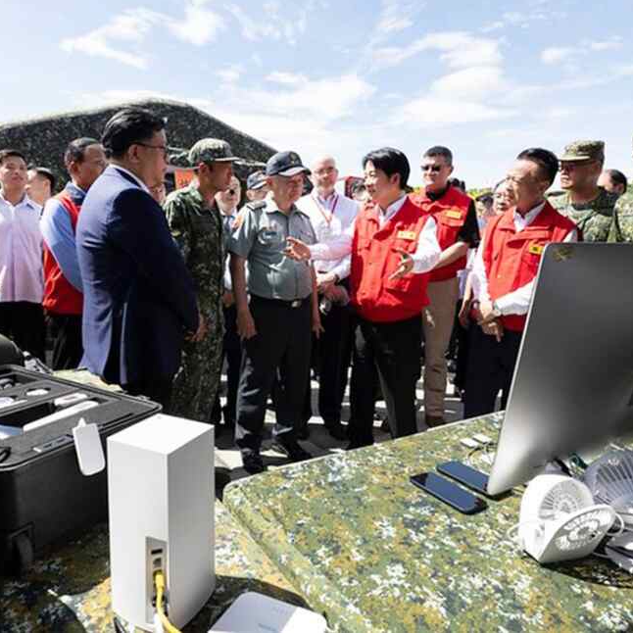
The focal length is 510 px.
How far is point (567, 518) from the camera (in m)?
0.93
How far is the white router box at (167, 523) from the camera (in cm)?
70.4
